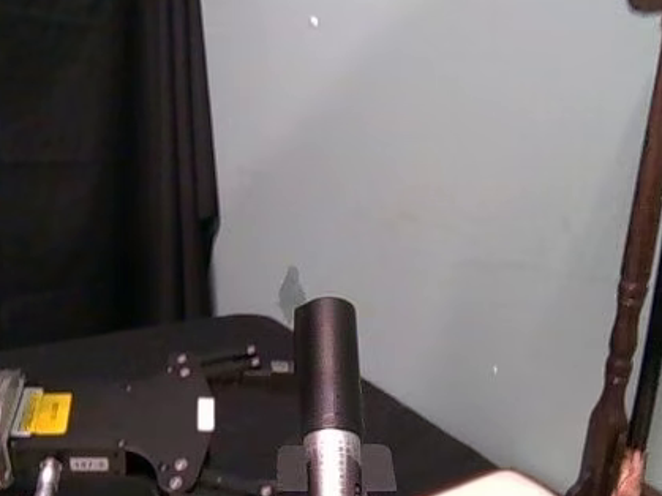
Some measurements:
The spot at pixel <583, 182> vs the spot at pixel <504, 384>: is the first one nearer the camera? -> Yes.
how far is it the spot at pixel <150, 71> to the spot at pixel <514, 356>
Report lengths in centimeters. A rough figure will do. -> 59
Quick one: depth of the spot at pixel <150, 71> (centimeters)? A rough figure will do. -> 81
